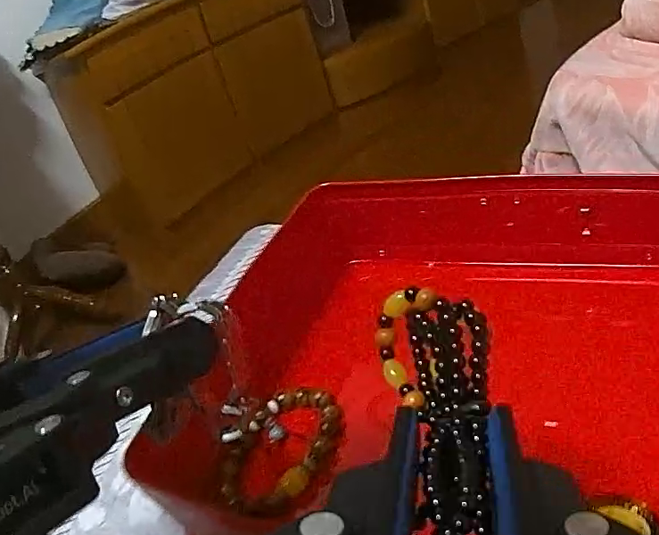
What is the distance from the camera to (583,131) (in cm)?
64.6

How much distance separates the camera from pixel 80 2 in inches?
58.56

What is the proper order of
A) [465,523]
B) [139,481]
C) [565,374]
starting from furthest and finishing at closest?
[565,374]
[139,481]
[465,523]

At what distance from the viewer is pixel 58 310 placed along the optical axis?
1.530 meters

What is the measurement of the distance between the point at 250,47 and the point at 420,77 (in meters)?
0.773

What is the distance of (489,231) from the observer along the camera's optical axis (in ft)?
1.081

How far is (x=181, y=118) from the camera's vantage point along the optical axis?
1.545m

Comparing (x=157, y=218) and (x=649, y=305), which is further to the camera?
(x=157, y=218)

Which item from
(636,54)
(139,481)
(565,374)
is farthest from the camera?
(636,54)

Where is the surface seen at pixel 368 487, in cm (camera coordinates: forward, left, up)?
(9.0, -0.6, -3.8)

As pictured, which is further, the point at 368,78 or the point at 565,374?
the point at 368,78

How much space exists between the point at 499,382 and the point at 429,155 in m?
1.346

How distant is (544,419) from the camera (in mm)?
245

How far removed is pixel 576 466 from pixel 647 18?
2.493 ft

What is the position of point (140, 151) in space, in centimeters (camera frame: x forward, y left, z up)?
(149.2, 55.4, 32.9)

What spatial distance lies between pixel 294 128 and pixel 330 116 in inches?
7.52

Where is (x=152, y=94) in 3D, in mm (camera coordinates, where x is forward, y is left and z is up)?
(1460, 521, 486)

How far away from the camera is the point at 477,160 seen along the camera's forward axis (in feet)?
4.779

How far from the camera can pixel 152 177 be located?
1543 mm

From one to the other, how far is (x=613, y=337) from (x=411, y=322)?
19.5 cm

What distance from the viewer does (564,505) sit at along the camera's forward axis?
0.255ft

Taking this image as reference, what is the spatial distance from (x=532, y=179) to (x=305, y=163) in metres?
1.483

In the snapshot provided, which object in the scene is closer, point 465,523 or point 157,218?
point 465,523
